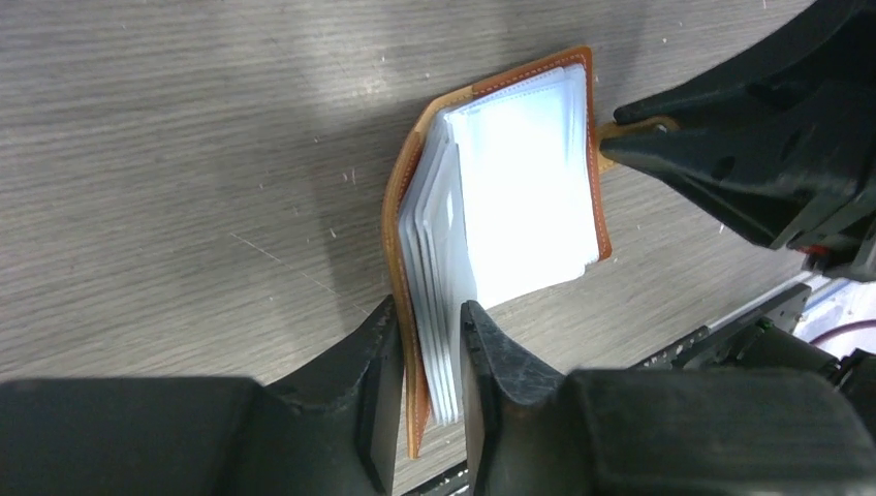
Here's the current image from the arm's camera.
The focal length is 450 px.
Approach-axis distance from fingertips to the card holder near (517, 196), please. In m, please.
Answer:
Approximately 0.060 m.
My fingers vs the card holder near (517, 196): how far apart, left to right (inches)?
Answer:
Close to 1.4 in to the right.
